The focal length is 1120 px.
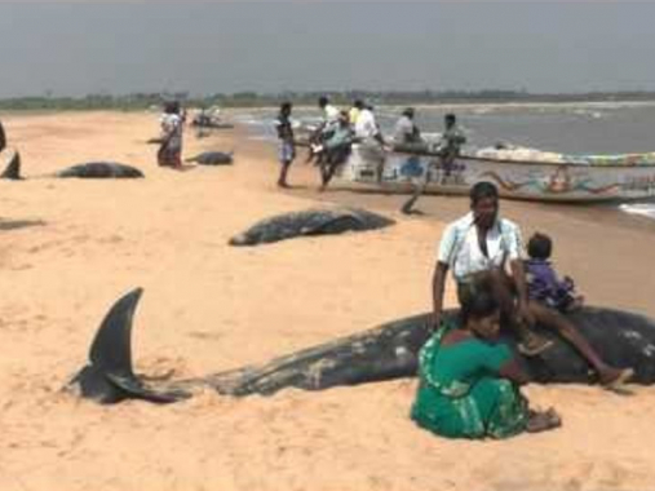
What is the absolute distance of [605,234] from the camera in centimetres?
1659

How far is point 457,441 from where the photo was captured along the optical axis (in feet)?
20.9

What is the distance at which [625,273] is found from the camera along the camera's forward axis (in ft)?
41.3

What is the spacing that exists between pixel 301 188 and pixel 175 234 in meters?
7.92

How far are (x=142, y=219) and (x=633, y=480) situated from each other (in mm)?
10765

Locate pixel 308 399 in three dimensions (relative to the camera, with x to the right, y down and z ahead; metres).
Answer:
(-0.12, 0.97, 7.09)

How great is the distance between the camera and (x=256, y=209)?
16.6 m

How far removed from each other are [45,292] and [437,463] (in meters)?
5.49

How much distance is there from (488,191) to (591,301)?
4194 mm

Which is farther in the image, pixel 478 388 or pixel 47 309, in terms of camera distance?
pixel 47 309

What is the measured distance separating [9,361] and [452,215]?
11.0m

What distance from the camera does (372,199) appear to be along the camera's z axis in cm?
2007

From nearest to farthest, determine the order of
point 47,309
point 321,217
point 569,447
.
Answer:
point 569,447
point 47,309
point 321,217

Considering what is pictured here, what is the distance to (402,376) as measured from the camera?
7.61m

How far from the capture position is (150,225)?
1487cm

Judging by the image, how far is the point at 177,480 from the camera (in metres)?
5.77

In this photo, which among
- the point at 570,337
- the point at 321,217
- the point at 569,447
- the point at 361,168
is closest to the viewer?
the point at 569,447

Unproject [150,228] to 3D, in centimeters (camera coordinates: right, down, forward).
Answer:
(-229, -23, 1460)

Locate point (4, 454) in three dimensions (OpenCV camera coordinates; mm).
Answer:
(-1761, 1138, 6166)

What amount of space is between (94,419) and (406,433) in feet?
6.11

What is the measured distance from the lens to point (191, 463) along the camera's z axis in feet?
19.6

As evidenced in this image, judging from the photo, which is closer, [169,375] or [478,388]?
[478,388]

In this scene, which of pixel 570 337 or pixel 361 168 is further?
pixel 361 168
